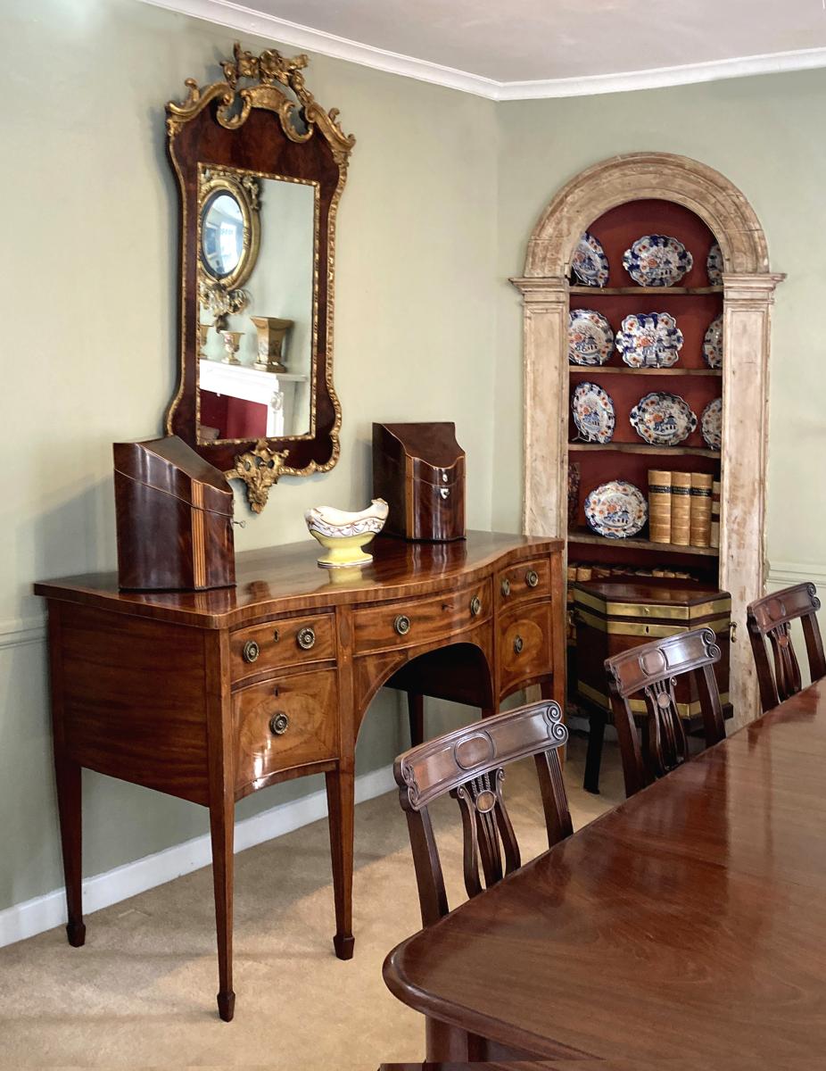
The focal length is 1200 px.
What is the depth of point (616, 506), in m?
4.84
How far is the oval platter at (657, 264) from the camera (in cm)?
469.1
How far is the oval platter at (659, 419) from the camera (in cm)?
477.3
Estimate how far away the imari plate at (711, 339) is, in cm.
459.4
